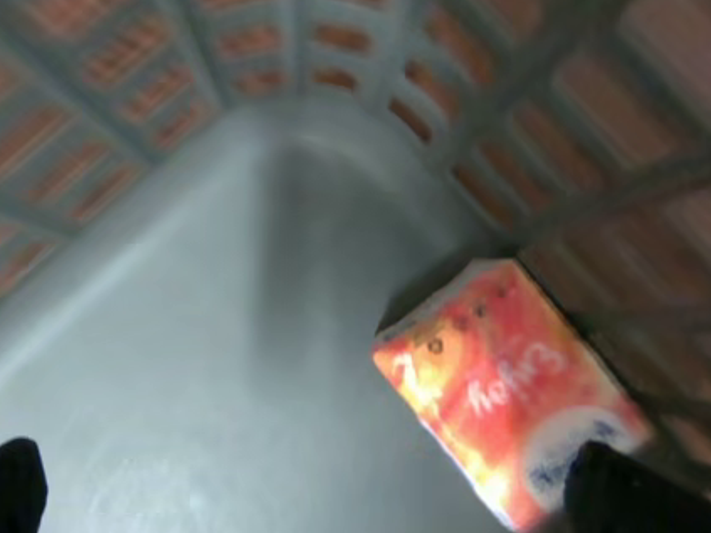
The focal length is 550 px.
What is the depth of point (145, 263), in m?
0.197
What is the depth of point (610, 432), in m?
0.171
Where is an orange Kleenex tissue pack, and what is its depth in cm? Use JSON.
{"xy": [505, 385], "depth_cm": 17.1}
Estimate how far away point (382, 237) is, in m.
0.195
